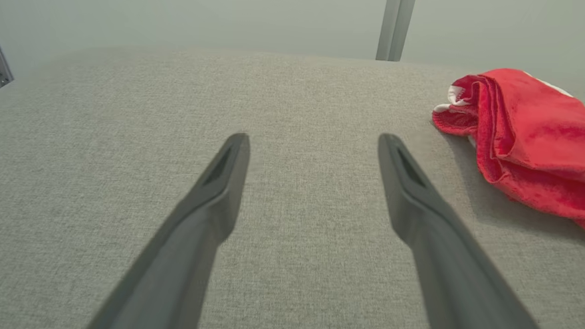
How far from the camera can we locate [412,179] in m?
0.088

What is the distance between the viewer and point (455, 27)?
73.4 centimetres

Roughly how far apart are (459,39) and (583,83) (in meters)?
0.350

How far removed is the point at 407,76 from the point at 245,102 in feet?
0.750

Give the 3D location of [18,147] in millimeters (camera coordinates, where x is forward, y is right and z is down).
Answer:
(285, -240, -14)

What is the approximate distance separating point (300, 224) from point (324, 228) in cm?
1.7

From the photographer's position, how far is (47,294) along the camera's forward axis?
197mm

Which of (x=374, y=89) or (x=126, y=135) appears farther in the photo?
(x=374, y=89)

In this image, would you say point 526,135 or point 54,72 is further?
point 54,72

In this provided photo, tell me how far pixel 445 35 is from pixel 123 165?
2.531 feet

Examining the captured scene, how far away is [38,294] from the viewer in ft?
0.647

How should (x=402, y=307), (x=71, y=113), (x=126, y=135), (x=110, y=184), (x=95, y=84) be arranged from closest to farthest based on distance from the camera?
(x=402, y=307), (x=110, y=184), (x=126, y=135), (x=71, y=113), (x=95, y=84)

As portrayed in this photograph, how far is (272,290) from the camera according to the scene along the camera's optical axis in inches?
8.03

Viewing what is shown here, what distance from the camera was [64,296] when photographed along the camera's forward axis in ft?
0.647

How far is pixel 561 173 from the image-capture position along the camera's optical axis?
21.6 cm

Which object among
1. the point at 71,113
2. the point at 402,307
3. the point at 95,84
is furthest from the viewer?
the point at 95,84

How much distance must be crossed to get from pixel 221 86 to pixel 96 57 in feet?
0.718

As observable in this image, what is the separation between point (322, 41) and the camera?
0.765m

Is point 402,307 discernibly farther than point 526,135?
No

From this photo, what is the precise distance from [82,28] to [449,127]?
2.875ft

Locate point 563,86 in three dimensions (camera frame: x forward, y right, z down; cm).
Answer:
(44.0, 39.6, -11.3)

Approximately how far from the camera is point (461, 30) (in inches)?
29.04

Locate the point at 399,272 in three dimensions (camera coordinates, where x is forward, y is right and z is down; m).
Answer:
(0.214, 0.069, 0.069)
